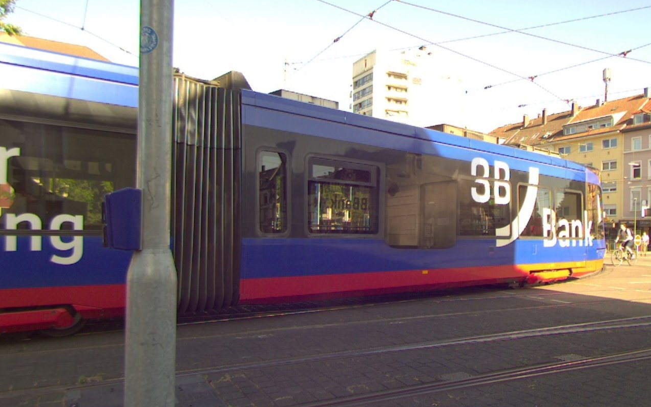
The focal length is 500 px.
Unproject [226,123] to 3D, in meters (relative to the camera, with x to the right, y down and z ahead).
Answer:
(-1.37, -1.06, 7.26)

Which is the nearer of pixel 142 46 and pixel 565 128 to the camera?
pixel 142 46

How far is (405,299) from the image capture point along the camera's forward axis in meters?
9.49

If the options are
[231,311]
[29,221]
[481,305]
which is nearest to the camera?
[29,221]

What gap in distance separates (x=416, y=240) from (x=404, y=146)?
5.52 feet

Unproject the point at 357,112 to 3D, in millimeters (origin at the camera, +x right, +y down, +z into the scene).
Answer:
(564, -1486, 8634)

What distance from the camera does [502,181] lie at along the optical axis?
36.7 feet

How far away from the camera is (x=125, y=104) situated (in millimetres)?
6620

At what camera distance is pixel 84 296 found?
6223 mm

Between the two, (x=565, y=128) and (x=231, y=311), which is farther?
(x=565, y=128)

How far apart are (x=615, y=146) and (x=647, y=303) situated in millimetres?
61421

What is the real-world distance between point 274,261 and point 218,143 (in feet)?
5.92

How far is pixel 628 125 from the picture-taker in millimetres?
59319

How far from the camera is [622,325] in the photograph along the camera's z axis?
6827 millimetres

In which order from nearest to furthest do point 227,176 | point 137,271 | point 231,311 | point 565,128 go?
point 137,271 < point 227,176 < point 231,311 < point 565,128

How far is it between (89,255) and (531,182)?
9566 millimetres

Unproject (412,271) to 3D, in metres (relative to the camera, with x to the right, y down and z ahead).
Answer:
(1.63, 1.22, 9.27)

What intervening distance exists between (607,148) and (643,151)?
4.77 metres

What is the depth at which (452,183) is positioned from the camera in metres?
13.7

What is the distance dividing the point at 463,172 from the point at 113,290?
6.90m

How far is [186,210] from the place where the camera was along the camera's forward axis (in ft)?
22.3

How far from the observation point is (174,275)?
675 cm

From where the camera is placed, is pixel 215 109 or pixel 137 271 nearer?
pixel 137 271
